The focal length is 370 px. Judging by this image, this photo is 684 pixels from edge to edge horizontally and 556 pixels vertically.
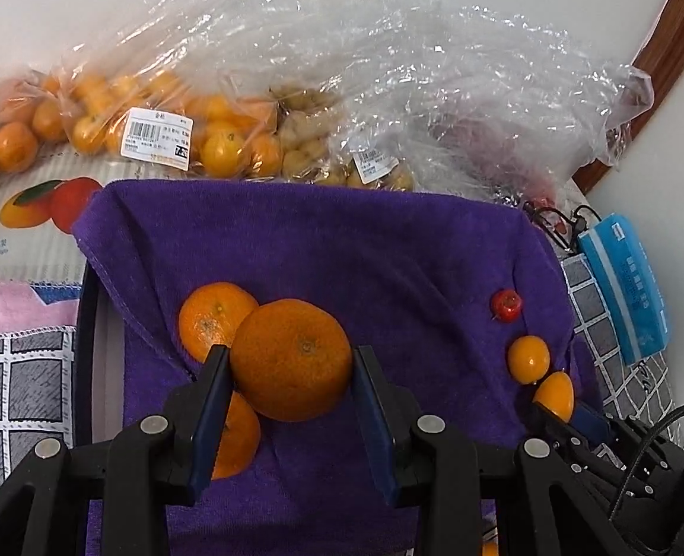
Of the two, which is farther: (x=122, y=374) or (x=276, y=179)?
(x=276, y=179)

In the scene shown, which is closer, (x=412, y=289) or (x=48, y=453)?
(x=48, y=453)

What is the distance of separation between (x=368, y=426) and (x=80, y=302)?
0.454 feet

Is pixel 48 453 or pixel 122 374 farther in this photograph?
pixel 122 374

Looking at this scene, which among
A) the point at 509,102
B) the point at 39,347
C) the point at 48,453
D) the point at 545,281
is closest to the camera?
the point at 48,453

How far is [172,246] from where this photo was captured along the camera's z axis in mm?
193

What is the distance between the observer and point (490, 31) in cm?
18.7

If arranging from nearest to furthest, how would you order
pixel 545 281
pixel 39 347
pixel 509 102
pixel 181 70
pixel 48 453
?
pixel 48 453 < pixel 39 347 < pixel 181 70 < pixel 509 102 < pixel 545 281

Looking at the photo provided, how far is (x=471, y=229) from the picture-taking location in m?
0.27

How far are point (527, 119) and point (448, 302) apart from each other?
0.490 feet

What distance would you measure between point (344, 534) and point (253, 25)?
309 mm

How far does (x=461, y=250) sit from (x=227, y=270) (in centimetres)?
16.7

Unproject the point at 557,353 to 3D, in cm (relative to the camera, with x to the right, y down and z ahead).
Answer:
(16.8, 5.8, 24.1)

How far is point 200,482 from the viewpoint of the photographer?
0.213ft

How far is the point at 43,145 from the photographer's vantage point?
19.7 cm

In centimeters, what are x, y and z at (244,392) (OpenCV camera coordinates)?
(-2.8, 3.5, 10.3)

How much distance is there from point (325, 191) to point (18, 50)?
0.30 m

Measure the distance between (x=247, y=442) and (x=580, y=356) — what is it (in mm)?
245

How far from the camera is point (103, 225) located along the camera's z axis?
6.23 inches

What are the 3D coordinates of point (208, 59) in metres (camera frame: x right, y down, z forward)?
(-0.086, -0.148, 0.202)

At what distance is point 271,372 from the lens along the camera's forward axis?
9.9 centimetres

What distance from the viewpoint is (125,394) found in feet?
0.49

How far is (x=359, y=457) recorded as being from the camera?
17.7 centimetres
